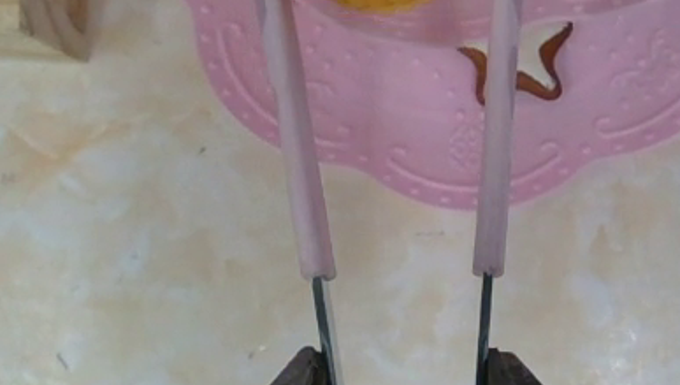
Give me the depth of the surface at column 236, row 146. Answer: Around 339 millimeters
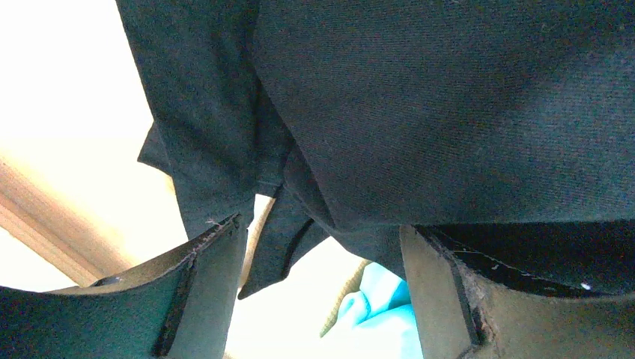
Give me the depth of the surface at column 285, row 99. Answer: Around 143 millimeters
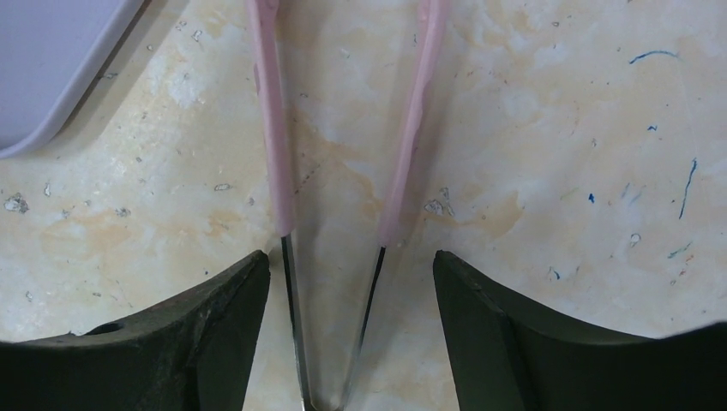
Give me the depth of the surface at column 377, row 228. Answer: Around 151 millimeters
